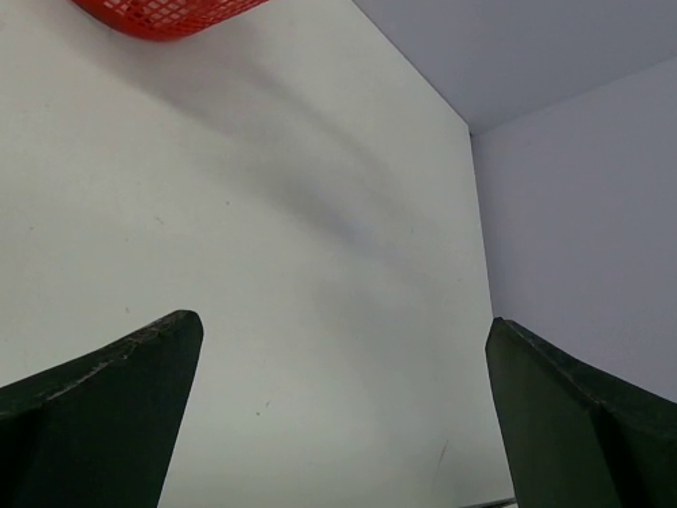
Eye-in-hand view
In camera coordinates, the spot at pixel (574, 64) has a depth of 92.2 cm.
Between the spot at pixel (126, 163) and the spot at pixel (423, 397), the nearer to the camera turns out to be the spot at pixel (126, 163).
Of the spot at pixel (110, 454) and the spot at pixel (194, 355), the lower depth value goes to the spot at pixel (110, 454).
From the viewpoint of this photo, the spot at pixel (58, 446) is 8.4 cm away.
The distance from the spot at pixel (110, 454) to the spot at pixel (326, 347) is 44.4 cm.
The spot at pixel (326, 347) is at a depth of 54.0 cm.
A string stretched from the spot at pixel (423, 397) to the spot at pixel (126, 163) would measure 44.8 cm.
